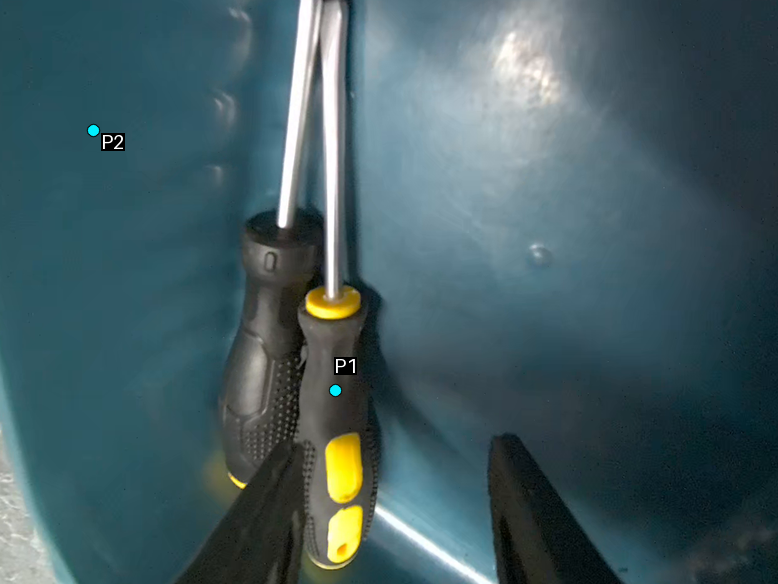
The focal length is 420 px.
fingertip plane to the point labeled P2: 1.0 centimeters.
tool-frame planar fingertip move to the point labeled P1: 2.0 centimeters to the left, 0.8 centimeters up.
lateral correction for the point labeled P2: Left.
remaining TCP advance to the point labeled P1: 1.7 centimeters.
